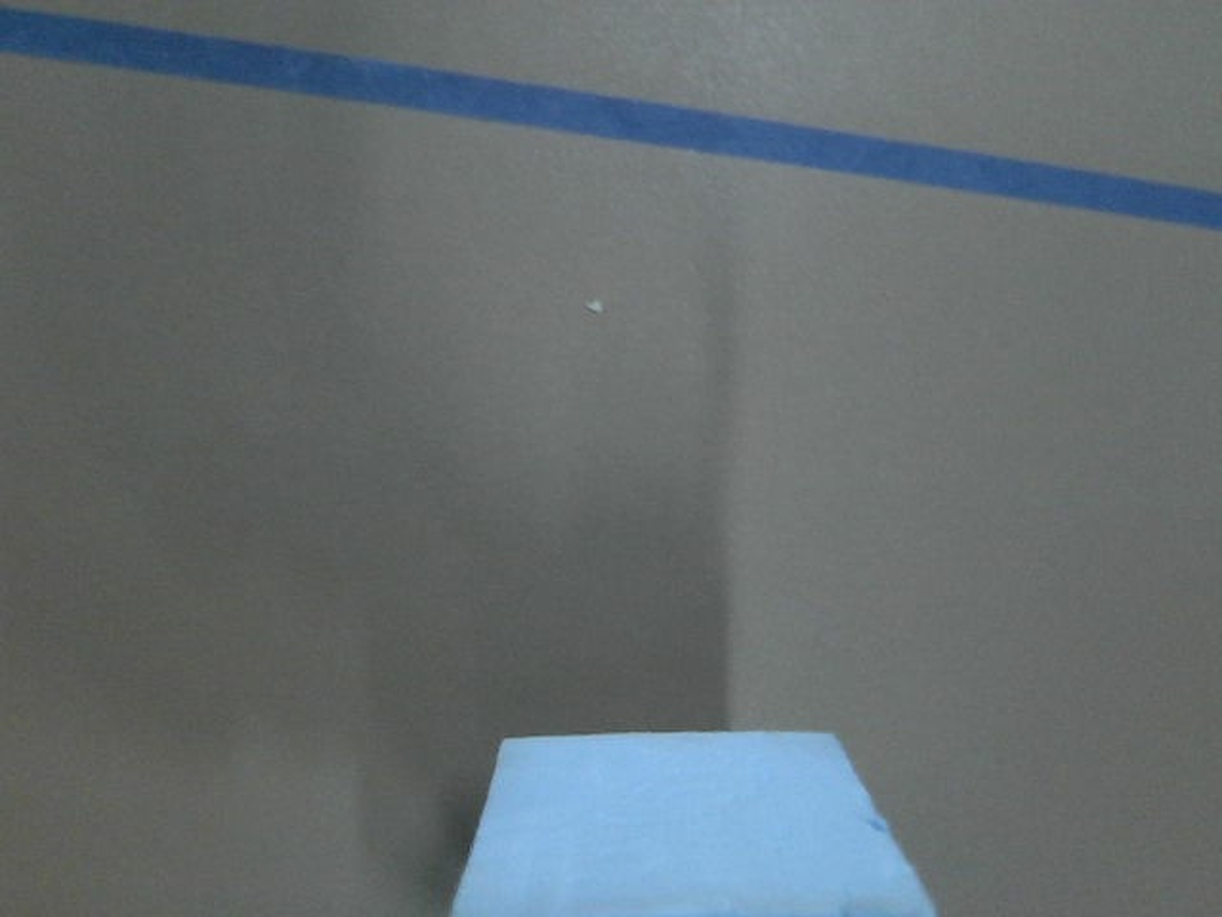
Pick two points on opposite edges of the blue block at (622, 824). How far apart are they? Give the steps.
Physical size ≈ 6.2 cm
Opposite edges: (480, 824), (884, 824)
Size in the image = 884 - 480 = 404 px
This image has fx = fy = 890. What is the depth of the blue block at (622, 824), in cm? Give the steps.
Depth = focal length · physical size / size in the image = 890 · 6.2 / 404 = 13.7 cm
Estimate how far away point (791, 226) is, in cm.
21.3
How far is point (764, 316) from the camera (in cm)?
21.1
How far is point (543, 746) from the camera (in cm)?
16.0
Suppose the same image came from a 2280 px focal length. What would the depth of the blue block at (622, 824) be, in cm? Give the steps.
Depth = focal length · physical size / size in the image = 2280 · 6.2 / 404 = 35.0 cm
